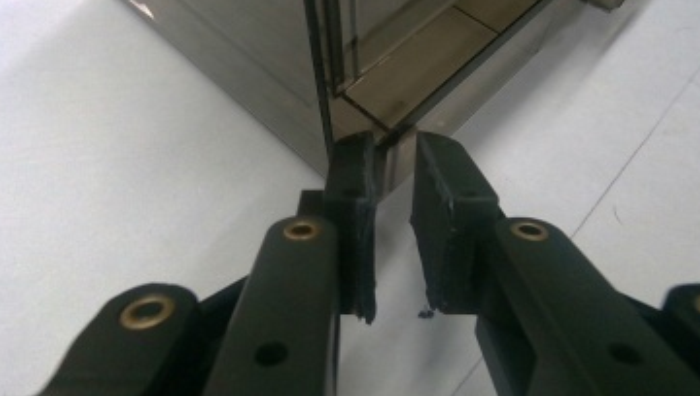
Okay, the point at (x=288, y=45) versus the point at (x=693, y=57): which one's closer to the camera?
The point at (x=288, y=45)
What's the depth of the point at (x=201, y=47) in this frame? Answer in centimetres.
12.7 cm
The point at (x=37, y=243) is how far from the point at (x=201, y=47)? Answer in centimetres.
7.3 cm
